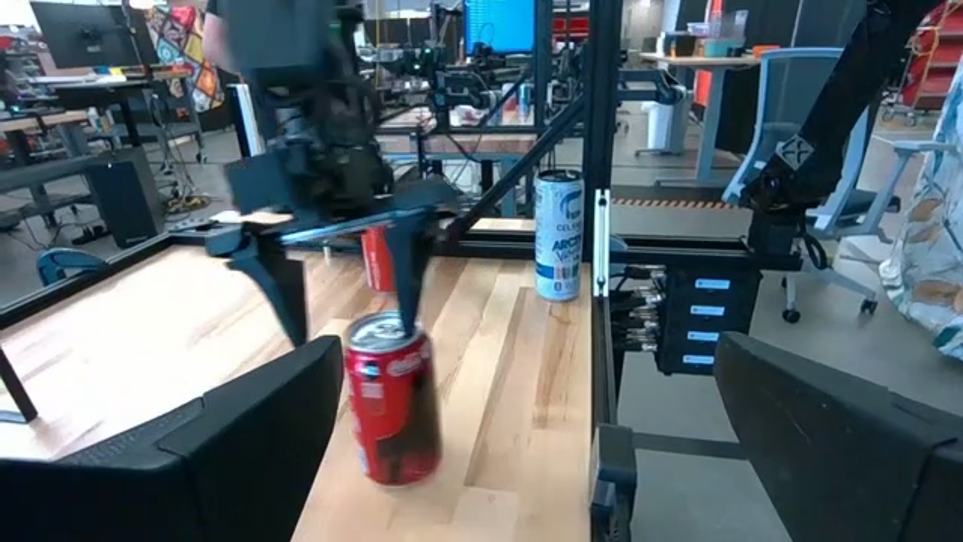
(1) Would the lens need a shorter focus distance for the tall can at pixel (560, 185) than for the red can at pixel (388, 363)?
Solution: No.
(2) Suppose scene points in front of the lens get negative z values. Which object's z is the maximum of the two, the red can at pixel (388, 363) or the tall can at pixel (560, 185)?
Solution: The red can.
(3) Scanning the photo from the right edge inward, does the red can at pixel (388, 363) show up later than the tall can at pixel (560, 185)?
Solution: Yes.
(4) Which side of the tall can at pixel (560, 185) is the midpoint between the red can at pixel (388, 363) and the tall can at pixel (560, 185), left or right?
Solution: Left.
